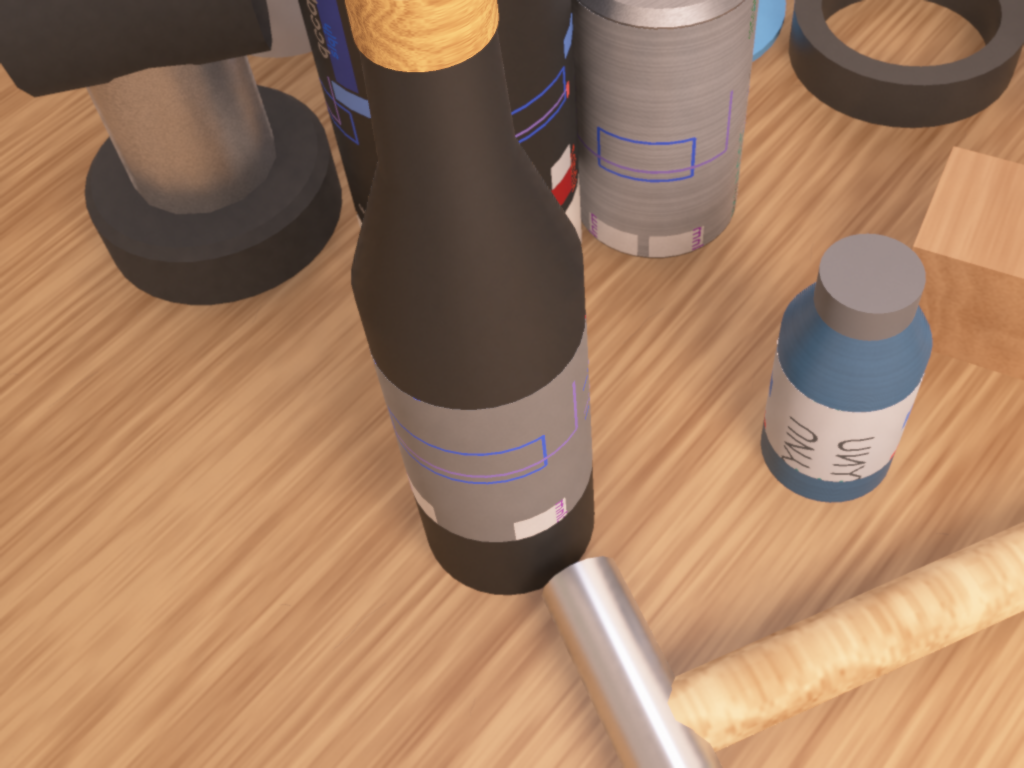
Query: Judging from the image, how far is the spot at x=398, y=503 from the spot at x=538, y=307?
(a) 0.095 meters (b) 0.158 meters
Result: (b)
Query: I'm trying to figure out if the spot at x=125, y=704 or the bottle located at x=472, y=301 is closer to the camera. Which?
(a) the bottle located at x=472, y=301 (b) the spot at x=125, y=704
Result: (a)
Query: I'm wondering how far the spot at x=440, y=741 is from the bottle located at x=472, y=301.
(a) 0.041 meters (b) 0.164 meters (c) 0.020 meters (d) 0.082 meters
Result: (b)
Query: Depth of the spot at x=710, y=702 from the viewer?
(a) 0.762 meters (b) 1.667 meters (c) 0.349 meters
Result: (c)
Query: Tell me: the spot at x=618, y=130 or the spot at x=538, y=307, which is nearer the camera?
(a) the spot at x=538, y=307 (b) the spot at x=618, y=130
Result: (a)
Query: Using depth, how far is the spot at x=125, y=704 from the spot at x=710, y=702?
(a) 0.320 meters (b) 0.113 meters (c) 0.190 meters
Result: (c)
Query: Would you say the spot at x=440, y=741 lies more than 0.2 meters from where the camera is?
(a) No (b) Yes
Result: (b)
Query: Compute the depth of the spot at x=398, y=503 in camera coordinates.
(a) 0.265 meters (b) 0.424 meters
Result: (b)
